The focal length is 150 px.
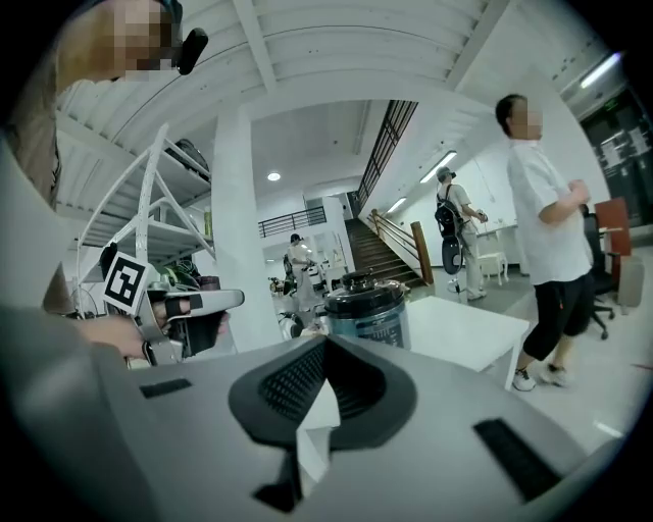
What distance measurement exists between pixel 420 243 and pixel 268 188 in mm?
7004

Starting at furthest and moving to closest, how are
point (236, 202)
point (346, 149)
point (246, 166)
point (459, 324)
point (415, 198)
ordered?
point (346, 149) > point (415, 198) > point (246, 166) > point (236, 202) > point (459, 324)

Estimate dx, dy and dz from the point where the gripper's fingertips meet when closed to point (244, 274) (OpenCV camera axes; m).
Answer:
(-0.473, 0.048, 0.722)

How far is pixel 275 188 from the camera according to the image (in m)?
7.046

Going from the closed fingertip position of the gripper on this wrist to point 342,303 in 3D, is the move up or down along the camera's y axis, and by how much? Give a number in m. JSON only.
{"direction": "down", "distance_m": 0.065}

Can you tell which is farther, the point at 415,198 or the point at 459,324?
the point at 415,198

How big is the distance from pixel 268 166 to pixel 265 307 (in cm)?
683.1

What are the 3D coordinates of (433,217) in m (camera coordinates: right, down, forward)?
(2.977, -1.114, 3.730)

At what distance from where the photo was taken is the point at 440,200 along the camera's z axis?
1548 mm

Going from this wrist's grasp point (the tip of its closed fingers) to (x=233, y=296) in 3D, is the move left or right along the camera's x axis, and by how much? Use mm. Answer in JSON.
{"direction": "left", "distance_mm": 118}

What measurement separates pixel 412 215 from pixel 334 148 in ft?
14.120

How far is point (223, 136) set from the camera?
2.915 ft

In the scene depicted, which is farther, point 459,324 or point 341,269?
point 341,269

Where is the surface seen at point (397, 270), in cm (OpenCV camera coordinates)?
(162.3, 30.7, 333.8)

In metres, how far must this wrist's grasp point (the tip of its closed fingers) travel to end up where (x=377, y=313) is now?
0.280

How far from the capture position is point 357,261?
110.47 inches

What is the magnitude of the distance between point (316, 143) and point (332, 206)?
420.4 centimetres

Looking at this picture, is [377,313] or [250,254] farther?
[250,254]

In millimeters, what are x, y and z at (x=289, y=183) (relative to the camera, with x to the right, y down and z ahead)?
(-1840, -3657, 6994)

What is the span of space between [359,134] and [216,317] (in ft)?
23.411

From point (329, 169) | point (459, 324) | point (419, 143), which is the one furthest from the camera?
point (329, 169)

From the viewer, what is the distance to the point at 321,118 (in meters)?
4.128

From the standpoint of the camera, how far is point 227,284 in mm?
808

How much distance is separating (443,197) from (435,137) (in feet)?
5.003

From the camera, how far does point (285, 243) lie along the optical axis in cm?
702.6

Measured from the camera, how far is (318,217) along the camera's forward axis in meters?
7.286

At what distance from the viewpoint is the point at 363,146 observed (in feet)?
19.336
